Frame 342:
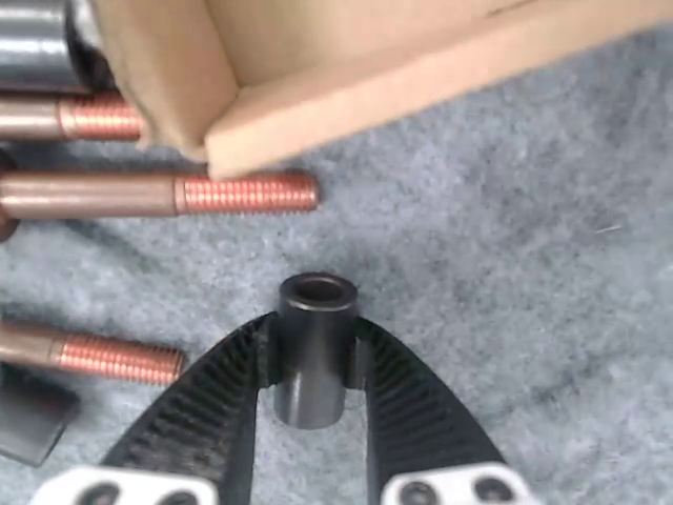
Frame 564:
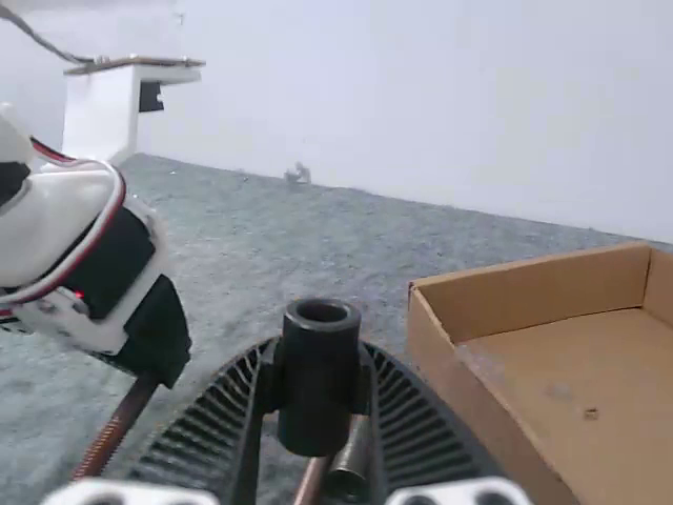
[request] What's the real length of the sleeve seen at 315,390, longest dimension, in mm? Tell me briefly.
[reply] around 37 millimeters
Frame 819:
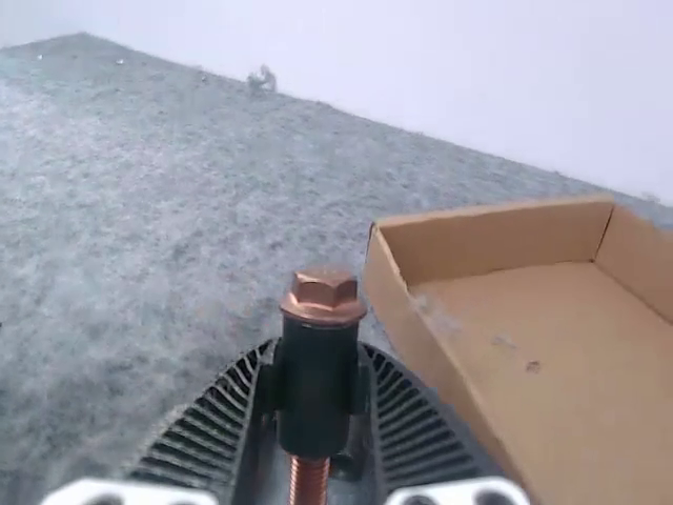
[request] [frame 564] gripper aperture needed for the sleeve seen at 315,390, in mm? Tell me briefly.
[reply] 19 millimeters wide.
